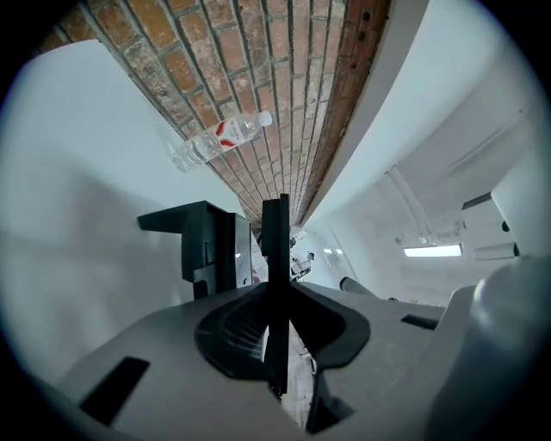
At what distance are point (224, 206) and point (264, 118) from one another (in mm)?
318

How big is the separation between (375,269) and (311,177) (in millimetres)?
3279

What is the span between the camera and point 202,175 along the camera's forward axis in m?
0.37

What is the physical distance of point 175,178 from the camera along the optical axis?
0.22m

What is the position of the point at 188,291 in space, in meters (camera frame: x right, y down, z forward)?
(-0.115, 0.093, 0.139)

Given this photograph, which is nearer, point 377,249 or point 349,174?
point 349,174

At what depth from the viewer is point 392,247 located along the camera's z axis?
2500 millimetres

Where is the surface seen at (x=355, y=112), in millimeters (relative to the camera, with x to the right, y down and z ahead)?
(363, -495, 444)

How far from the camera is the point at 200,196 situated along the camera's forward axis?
301 millimetres

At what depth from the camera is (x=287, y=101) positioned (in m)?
0.35

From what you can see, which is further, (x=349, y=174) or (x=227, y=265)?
(x=349, y=174)

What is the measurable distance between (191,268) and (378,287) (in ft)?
13.41

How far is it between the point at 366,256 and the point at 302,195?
2.76 m

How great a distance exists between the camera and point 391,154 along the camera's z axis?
95.4 centimetres

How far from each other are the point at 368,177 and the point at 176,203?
1852mm

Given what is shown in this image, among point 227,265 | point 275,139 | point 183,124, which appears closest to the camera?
point 227,265

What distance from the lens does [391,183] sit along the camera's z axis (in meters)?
1.71

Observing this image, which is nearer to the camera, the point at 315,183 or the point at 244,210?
the point at 244,210

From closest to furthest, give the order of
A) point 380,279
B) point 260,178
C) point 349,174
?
point 260,178
point 349,174
point 380,279

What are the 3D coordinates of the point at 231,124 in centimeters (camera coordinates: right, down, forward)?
(-9.0, -19.0, 21.8)

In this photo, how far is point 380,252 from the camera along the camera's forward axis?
280.3cm

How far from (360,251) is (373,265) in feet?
1.76

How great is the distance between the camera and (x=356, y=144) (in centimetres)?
55.2
